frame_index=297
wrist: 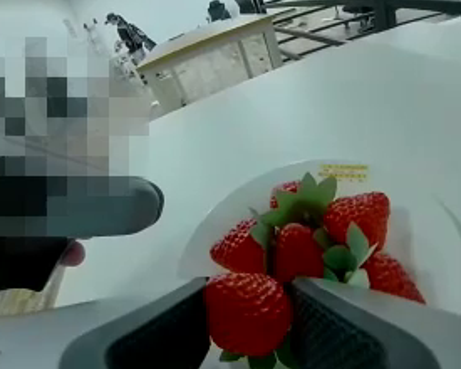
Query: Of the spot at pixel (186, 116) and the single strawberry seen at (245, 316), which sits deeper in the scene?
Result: spot at pixel (186, 116)
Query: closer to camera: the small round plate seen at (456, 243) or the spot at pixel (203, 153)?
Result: small round plate seen at (456, 243)
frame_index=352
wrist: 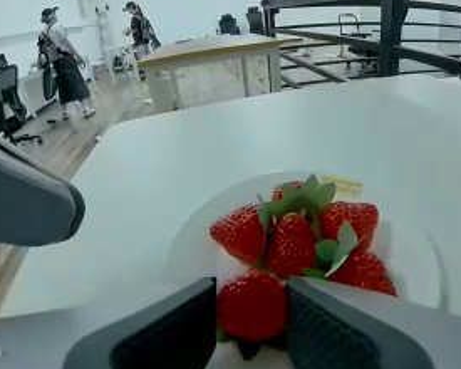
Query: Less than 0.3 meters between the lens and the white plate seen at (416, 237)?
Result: Yes.
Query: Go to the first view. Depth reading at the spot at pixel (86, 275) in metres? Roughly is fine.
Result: 0.19
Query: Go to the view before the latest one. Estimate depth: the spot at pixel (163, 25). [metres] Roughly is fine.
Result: 5.20
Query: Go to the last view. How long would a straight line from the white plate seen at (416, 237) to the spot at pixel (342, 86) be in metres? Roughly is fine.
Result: 0.34
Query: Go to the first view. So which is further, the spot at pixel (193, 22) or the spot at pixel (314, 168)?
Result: spot at pixel (193, 22)
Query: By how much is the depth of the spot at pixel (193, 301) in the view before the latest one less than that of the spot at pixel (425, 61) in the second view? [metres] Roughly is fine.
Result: 0.39
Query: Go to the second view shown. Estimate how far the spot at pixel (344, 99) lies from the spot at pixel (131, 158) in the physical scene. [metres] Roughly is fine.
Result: 0.31
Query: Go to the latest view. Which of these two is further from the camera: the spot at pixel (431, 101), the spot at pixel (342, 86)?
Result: spot at pixel (342, 86)
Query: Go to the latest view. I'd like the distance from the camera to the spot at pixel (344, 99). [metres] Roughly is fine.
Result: 0.34
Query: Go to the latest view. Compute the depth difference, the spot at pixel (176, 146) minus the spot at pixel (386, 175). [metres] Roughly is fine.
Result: 0.11
